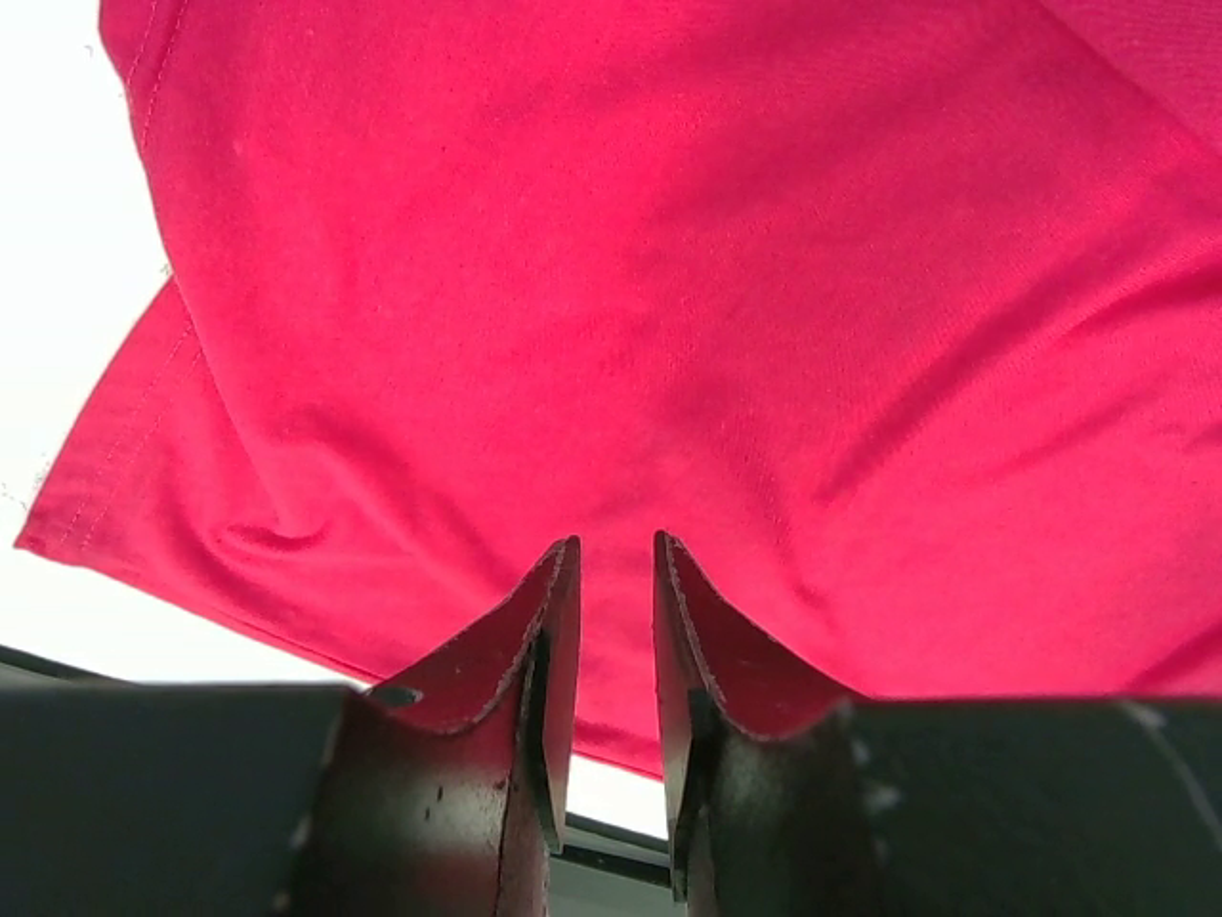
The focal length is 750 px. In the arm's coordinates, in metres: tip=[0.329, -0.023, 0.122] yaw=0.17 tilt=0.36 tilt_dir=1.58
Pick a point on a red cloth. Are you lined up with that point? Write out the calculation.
Red cloth: pixel (833, 291)
Spot straight below the gripper: (597, 348)
Error right in the picture ≈ 0.076 m
Error up in the picture ≈ 0.017 m
Picture right, in the arm's axes = (cos(yaw), sin(yaw)) = (cos(0.17), sin(0.17)) = (0.986, 0.169)
Picture up, in the arm's axes = (-sin(yaw), cos(yaw)) = (-0.169, 0.986)
Move = error right × picture right + error up × picture up = 0.076 × (0.986, 0.169) + 0.017 × (-0.169, 0.986) = (0.072, 0.030) m
Target = tip + move = (0.329, -0.023) + (0.072, 0.030) = (0.401, 0.007) m
Length of the move = √(0.072² + 0.030²) = 0.078 m
Lined up (within 0.02 m)? 0.078 ≥ 0.02, so no
